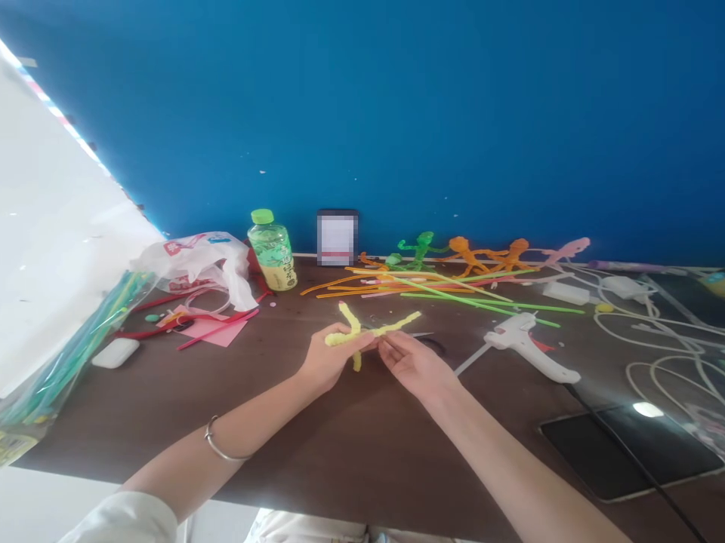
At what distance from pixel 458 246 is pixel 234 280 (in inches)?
16.63

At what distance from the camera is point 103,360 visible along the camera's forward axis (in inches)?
11.64

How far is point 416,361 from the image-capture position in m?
0.311

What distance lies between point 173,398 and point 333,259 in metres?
0.413

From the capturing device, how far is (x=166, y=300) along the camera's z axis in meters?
0.411

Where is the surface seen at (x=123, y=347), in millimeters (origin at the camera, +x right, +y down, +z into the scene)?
(-370, 157, 314)

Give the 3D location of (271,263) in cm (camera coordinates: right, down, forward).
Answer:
(-15.2, -1.9, 37.8)

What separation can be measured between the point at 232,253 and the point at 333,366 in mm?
263

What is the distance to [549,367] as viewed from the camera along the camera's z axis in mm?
371

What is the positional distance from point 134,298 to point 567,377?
2.179 ft

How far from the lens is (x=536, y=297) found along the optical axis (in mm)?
508

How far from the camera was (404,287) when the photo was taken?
0.488m

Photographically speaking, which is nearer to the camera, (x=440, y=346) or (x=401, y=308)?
(x=440, y=346)

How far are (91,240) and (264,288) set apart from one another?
1.052 feet

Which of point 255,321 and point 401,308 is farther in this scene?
point 401,308

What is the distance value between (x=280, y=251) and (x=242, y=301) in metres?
0.120

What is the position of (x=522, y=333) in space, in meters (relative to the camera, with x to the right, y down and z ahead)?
(0.231, 0.122, 0.409)

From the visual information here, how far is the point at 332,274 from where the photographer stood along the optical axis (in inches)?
20.75

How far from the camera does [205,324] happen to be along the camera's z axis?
37.2 cm

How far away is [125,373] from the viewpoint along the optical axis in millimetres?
296

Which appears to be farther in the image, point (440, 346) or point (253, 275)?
point (253, 275)
